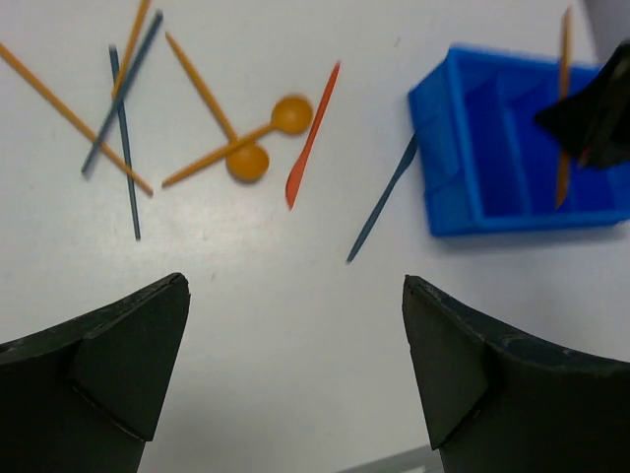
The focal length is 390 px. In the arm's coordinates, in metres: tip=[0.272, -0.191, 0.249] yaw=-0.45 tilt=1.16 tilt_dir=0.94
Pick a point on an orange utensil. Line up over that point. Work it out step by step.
Orange utensil: pixel (293, 179)
Going straight down, the gripper lands at: (210, 312)
Error right in the image ≈ 0.077 m
Error up in the image ≈ 0.140 m
Image right, in the arm's axes = (cos(yaw), sin(yaw)) = (cos(-0.45), sin(-0.45)) = (0.900, -0.435)
Image up, in the arm's axes = (-sin(yaw), cos(yaw)) = (0.435, 0.900)
Move = error right × image right + error up × image up = 0.077 × (0.900, -0.435) + 0.140 × (0.435, 0.900) = (0.130, 0.093) m
Target = tip + move = (0.272, -0.191) + (0.130, 0.093) = (0.402, -0.098) m
Distance to move = √(0.130² + 0.093²) = 0.160 m
Lined up before moving (within 0.02 m)? 0.160 ≥ 0.02, so no
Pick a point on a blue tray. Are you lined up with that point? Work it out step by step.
Blue tray: pixel (488, 160)
Going straight down, the gripper lands at: (210, 312)
Error right in the image ≈ 0.319 m
Error up in the image ≈ 0.191 m
Image right, in the arm's axes = (cos(yaw), sin(yaw)) = (cos(-0.45), sin(-0.45)) = (0.900, -0.435)
Image up, in the arm's axes = (-sin(yaw), cos(yaw)) = (0.435, 0.900)
Move = error right × image right + error up × image up = 0.319 × (0.900, -0.435) + 0.191 × (0.435, 0.900) = (0.370, 0.033) m
Target = tip + move = (0.272, -0.191) + (0.370, 0.033) = (0.642, -0.158) m
Distance to move = √(0.370² + 0.033²) = 0.371 m
Lined up (within 0.02 m)? 0.371 ≥ 0.02, so no
